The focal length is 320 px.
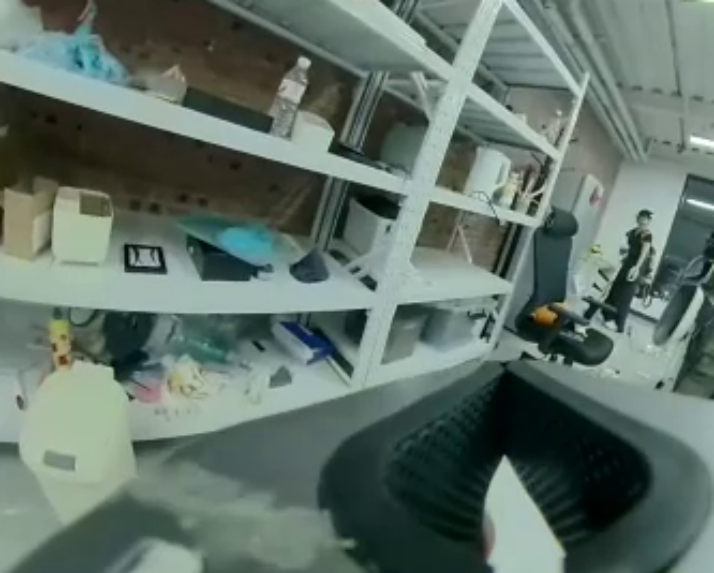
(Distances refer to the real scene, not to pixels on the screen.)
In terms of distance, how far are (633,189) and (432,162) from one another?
14.108 feet

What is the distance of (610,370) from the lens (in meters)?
1.977

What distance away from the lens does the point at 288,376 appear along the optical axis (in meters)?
1.290

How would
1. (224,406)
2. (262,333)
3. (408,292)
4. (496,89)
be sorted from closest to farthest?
(224,406), (408,292), (262,333), (496,89)

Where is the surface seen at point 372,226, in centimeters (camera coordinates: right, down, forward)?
(5.9, -25.9, 144.6)

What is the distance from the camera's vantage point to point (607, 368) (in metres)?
2.009

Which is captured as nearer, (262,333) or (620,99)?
(262,333)

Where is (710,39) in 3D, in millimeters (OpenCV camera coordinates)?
(2321, -1633, 866)

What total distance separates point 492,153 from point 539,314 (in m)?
0.910

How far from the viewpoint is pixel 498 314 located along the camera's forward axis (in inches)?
70.48

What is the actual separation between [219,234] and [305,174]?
2.177 ft

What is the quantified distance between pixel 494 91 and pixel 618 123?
212.8 cm

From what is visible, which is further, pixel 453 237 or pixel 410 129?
pixel 453 237

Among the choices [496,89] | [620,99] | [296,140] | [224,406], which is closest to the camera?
[296,140]

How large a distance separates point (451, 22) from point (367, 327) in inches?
56.70

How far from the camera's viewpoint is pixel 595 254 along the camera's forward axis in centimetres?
286.2

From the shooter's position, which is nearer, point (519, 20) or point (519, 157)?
point (519, 20)

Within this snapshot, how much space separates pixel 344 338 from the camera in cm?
162.7

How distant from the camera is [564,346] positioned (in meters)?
1.452

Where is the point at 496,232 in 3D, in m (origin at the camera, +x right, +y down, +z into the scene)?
(1.091, -0.402, 2.412)

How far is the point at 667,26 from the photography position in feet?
3.427

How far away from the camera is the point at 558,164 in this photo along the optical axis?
1.426m

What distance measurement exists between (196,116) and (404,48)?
0.564 m
